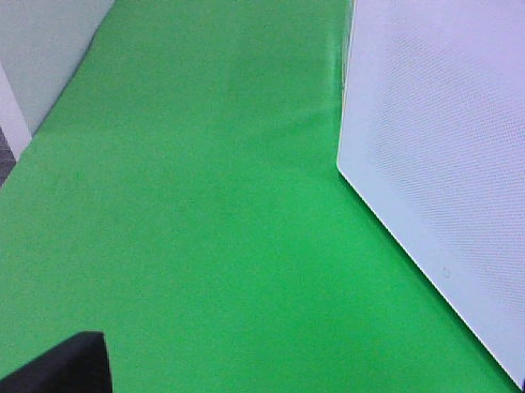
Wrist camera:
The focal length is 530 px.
Query: Euclidean distance, fingertips → the green cloth seen at (178, 216)?
Result: 373 millimeters.
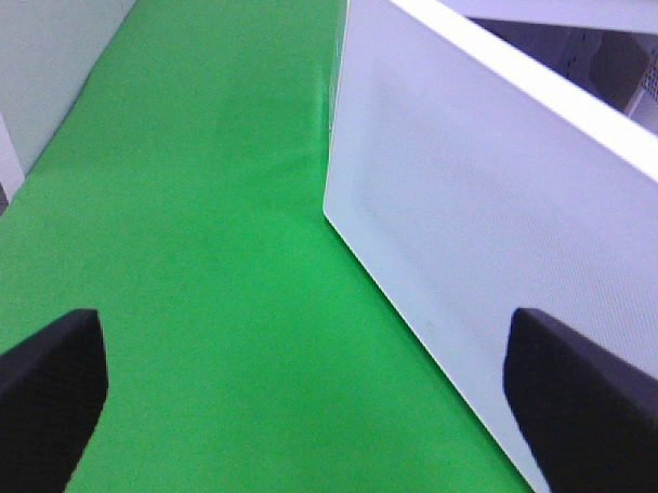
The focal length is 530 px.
Query: Euclidean distance, fingertips → the green cloth seen at (266, 373)?
Result: 305 millimeters.
